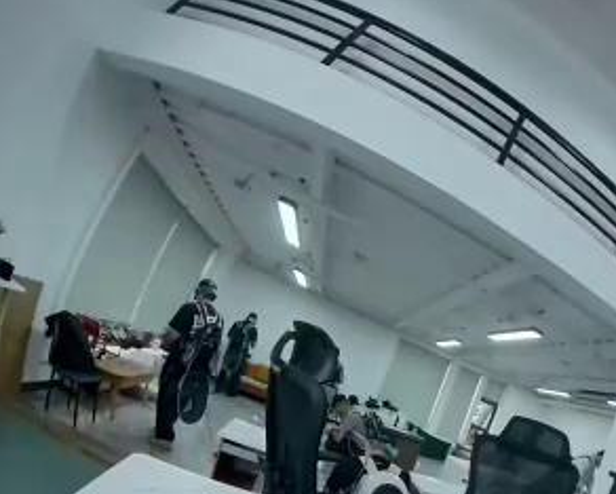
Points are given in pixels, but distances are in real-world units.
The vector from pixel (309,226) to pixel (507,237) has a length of 2.59 metres.
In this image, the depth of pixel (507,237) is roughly 1.99 metres.
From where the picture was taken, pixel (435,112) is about 2.44 metres away.
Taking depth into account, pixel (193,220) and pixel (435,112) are 3.61 metres apart.
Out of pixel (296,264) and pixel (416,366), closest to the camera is pixel (416,366).
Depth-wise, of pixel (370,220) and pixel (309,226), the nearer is pixel (370,220).
